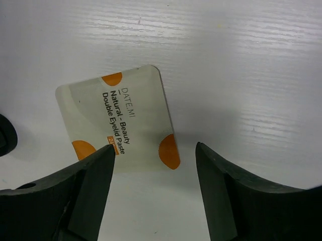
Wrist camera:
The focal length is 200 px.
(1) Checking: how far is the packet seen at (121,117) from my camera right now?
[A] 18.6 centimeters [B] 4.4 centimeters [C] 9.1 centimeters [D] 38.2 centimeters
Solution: [A] 18.6 centimeters
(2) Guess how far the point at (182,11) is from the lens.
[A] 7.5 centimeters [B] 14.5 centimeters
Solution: [B] 14.5 centimeters
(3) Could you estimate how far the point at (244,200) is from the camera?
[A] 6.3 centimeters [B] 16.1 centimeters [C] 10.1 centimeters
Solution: [A] 6.3 centimeters
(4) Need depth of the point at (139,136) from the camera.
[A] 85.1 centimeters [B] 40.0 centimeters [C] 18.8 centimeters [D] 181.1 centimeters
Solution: [C] 18.8 centimeters
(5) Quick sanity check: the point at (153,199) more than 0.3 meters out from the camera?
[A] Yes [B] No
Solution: [B] No
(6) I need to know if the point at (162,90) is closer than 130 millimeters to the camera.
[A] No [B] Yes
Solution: [A] No
